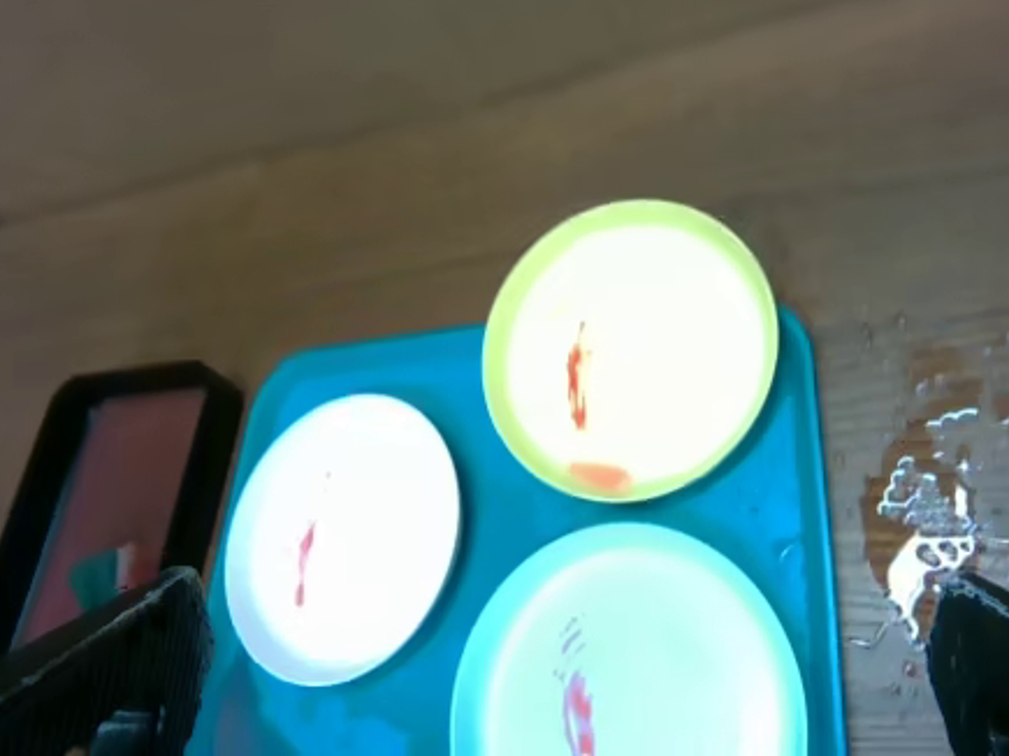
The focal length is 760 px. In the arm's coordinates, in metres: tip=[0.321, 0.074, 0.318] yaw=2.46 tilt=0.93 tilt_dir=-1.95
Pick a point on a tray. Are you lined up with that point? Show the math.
Tray: at (755, 511)
Where the gripper would land if it went straight down: (817, 674)
Offset right in the picture ~ -0.023 m
Offset up in the picture ~ 0.082 m
Picture right, in the arm's axes = (cos(yaw), sin(yaw)) = (cos(2.46), sin(2.46)) = (-0.777, 0.630)
Picture up, in the arm's axes = (-sin(yaw), cos(yaw)) = (-0.630, -0.777)
Move = offset right * picture right + offset up * picture up = -0.023 * (-0.777, 0.630) + 0.082 * (-0.630, -0.777) = (-0.034, -0.078) m
Target = tip + move = (0.321, 0.074) + (-0.034, -0.078) = (0.287, -0.004) m
Distance to move = sqrt((-0.034)**2 + (-0.078)**2) = 0.085 m
Lined up (within 0.02 m)? 0.085 >= 0.02, so no
